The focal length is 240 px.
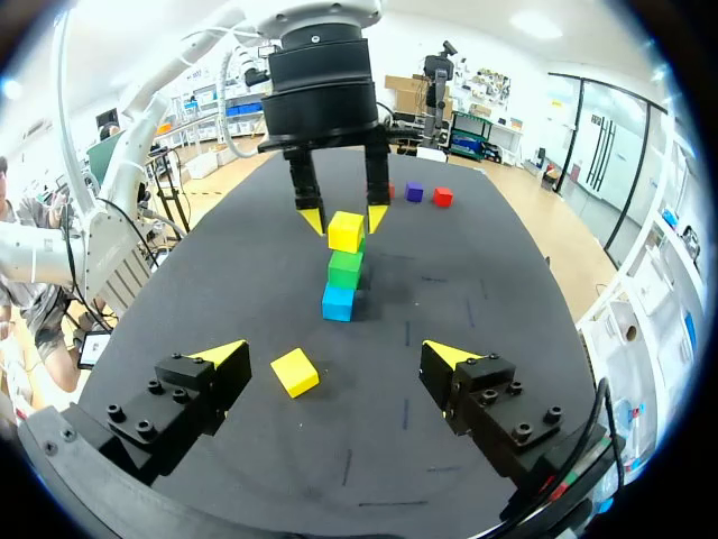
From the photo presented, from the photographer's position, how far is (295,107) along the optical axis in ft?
0.323

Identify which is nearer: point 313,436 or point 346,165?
point 313,436

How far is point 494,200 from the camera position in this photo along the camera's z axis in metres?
0.498

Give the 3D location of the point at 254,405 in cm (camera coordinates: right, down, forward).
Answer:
(-8.3, 13.4, 17.9)

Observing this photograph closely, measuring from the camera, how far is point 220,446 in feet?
0.468

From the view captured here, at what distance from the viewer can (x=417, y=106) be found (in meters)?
3.044

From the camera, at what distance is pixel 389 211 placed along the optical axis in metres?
0.425

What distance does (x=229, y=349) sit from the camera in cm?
8.8

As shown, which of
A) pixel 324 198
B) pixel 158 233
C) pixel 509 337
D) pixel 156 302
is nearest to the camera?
pixel 509 337

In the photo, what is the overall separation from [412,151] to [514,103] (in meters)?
2.867

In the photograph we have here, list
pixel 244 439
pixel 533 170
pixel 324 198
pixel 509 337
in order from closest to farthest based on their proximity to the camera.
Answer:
pixel 244 439 < pixel 509 337 < pixel 324 198 < pixel 533 170

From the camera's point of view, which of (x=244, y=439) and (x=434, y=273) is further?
(x=434, y=273)

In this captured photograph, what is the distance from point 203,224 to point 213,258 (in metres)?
0.119

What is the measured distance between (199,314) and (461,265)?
36.7cm

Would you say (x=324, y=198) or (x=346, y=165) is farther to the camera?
(x=346, y=165)

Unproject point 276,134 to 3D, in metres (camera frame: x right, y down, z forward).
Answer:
(-0.036, -0.068, 0.111)

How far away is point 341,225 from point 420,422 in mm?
205

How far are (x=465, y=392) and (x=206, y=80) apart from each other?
207.20 inches

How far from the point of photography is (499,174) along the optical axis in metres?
2.881

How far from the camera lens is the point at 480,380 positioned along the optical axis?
60 millimetres

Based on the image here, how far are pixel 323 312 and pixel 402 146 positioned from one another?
3519 mm

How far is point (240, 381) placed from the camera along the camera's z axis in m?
0.089

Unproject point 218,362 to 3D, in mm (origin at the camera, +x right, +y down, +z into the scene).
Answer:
(-48, 39, 76)
